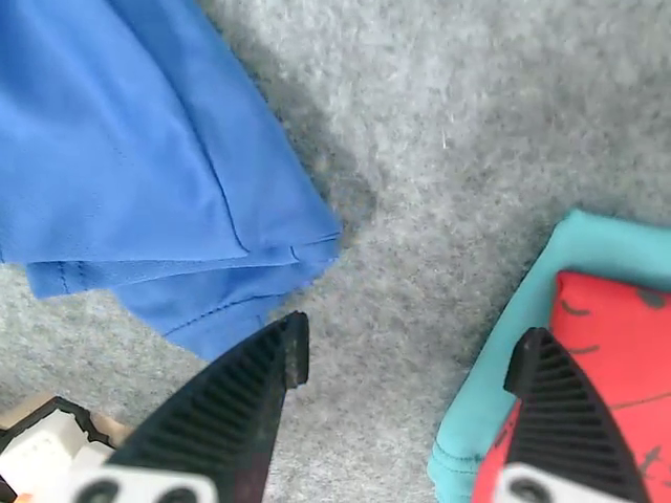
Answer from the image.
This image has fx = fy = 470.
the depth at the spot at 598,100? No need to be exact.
roughly 15 cm
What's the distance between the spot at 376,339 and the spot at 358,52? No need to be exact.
roughly 12 cm
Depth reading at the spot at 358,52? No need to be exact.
roughly 15 cm
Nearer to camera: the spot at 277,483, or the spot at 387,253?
the spot at 387,253
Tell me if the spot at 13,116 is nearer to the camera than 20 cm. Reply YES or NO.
YES
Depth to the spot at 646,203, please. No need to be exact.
roughly 17 cm
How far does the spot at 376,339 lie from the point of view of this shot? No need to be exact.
roughly 21 cm
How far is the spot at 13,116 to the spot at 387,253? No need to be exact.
roughly 13 cm
